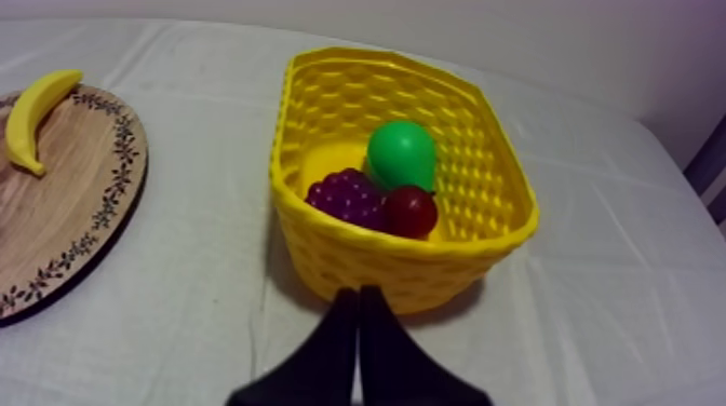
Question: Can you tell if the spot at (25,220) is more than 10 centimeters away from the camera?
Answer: Yes

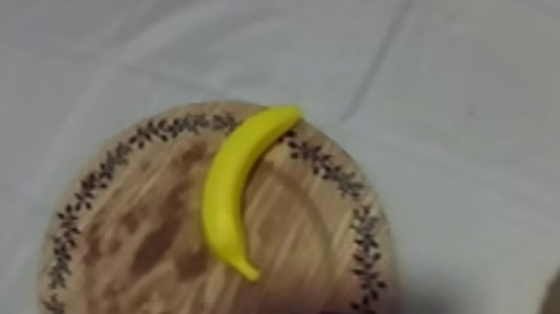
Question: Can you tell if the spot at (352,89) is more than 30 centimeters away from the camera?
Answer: Yes

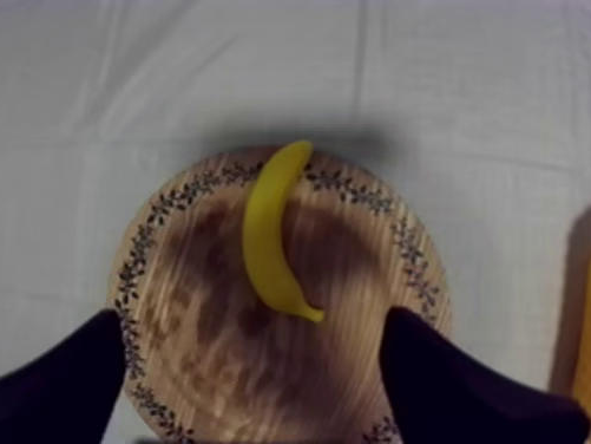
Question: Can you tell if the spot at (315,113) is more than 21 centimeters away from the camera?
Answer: Yes

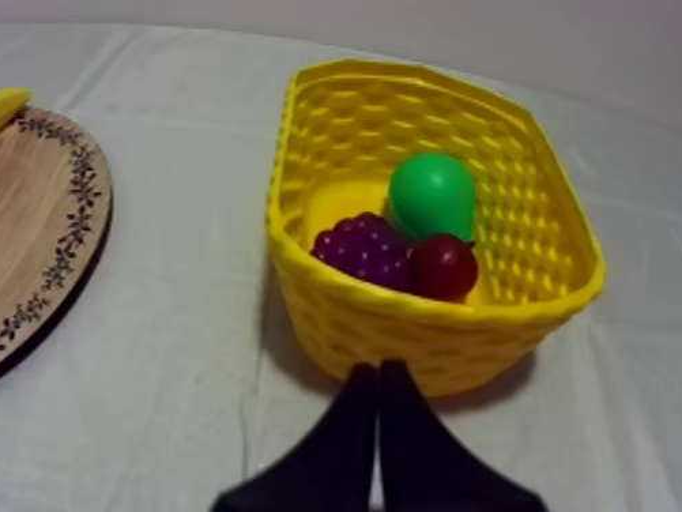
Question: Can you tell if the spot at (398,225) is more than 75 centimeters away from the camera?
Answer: No

